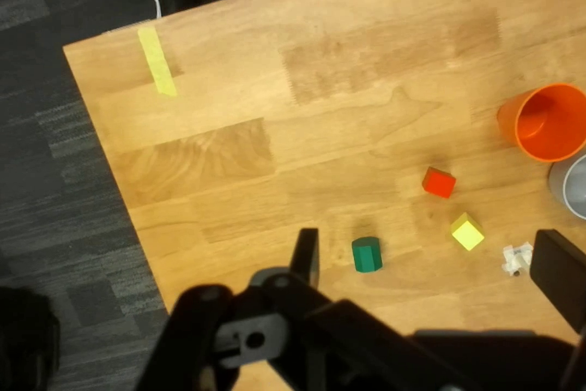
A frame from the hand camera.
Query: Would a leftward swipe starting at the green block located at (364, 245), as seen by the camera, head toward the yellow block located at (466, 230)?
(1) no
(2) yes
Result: 1
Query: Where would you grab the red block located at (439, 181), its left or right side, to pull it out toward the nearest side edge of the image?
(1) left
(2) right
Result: 2
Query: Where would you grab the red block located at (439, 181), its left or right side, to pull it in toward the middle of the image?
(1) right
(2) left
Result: 2
